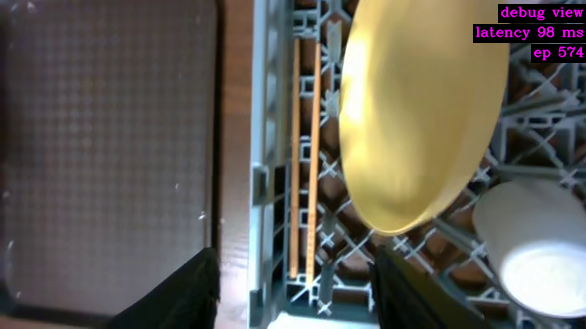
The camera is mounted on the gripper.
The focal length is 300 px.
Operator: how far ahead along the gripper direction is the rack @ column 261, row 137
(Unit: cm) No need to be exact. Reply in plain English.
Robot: About 14 centimetres along the axis.
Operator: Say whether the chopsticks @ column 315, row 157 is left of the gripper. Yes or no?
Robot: no
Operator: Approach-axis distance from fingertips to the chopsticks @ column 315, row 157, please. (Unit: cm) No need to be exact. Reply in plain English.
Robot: Still 20 centimetres.
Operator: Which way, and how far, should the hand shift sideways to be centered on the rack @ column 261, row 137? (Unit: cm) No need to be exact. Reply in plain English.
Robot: Roughly 2 centimetres to the left for the rack @ column 261, row 137.
